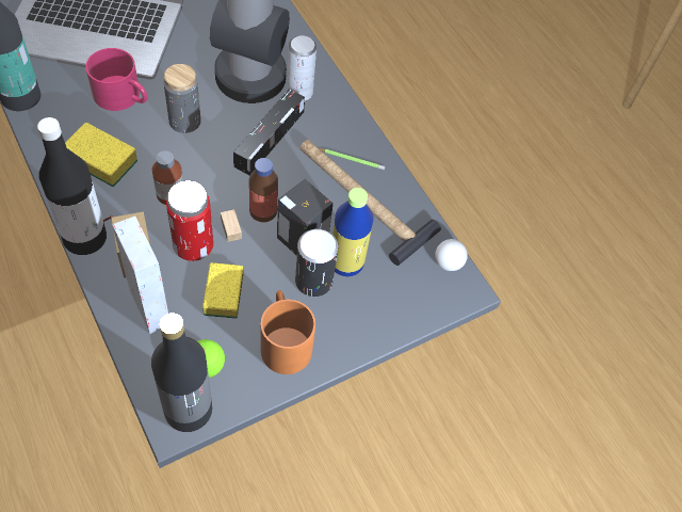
[request] Which has more distance from the camera: the spot at pixel <93, 46> or the bottle at <181, 377>?
[reply] spot at pixel <93, 46>
[request] Find the distance between the spot at pixel <34, 212> and the camera. Measure in m. Round it. Just the number.
[reply] 2.3
[request] What's the depth to the jar at <190, 220>? Measure in m. Round it. Just the number.
[reply] 1.4
[request] Compared with the sponge at <102, 154>, is the spot at pixel <313, 330> farther from the camera? Reply YES or NO.
[reply] NO
[request] What depth would a depth sensor at the camera report for the spot at pixel <7, 82>? Measure in m. Round it. Just the number.
[reply] 1.5
[request] For this image, determine the depth of the spot at pixel <161, 355>. Measure in m. Round it. Just the number.
[reply] 1.1
[request] Say the depth of the spot at pixel <607, 344>. Measure in m. Round it. Just the number.
[reply] 2.2
